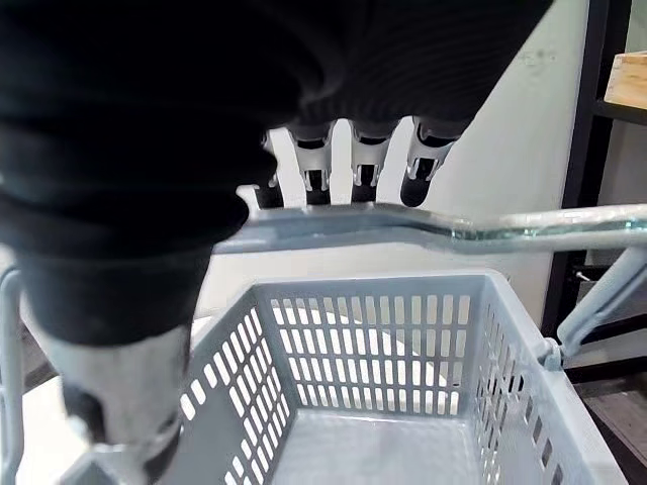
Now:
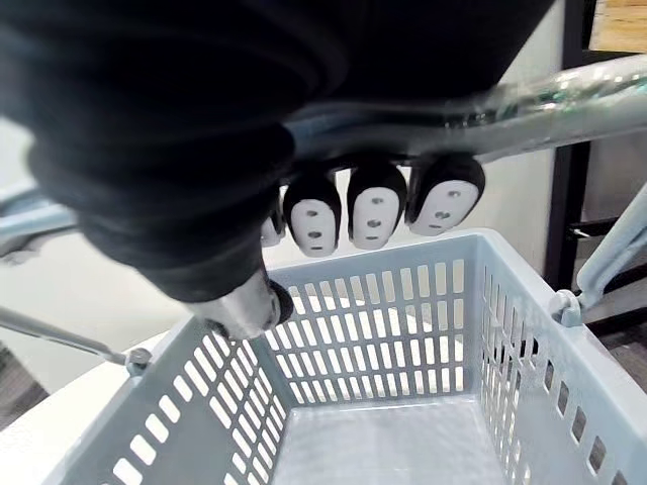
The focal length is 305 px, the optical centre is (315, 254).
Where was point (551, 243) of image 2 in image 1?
[552, 283]
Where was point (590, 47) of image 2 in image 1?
[605, 99]
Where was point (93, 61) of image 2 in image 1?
on the gripper
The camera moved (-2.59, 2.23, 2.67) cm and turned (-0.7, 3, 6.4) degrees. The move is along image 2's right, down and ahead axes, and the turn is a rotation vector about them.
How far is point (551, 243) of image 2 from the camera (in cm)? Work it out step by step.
Same point in image 1: (552, 283)
Lens distortion: small
Without the rotation = (552, 283) rotated by (0.7, -3, -6.4) degrees = (529, 254)
Shift in x = 529 − 551 = -22 px
Pixels from centre = 529 − 315 = 214 px
Depth = (focal length × move right − pixels from centre × move ahead) ÷ shift = (305 × (-2.59) − 214 × 2.67) ÷ (-22) = (-789.95 − 571.38) ÷ (-22) = -1361.33 ÷ (-22) = 61.9 cm
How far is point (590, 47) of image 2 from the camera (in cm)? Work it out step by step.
Same point in image 1: (605, 99)
Lens distortion: too large to triangulate
Depth ≈ 44.9 cm
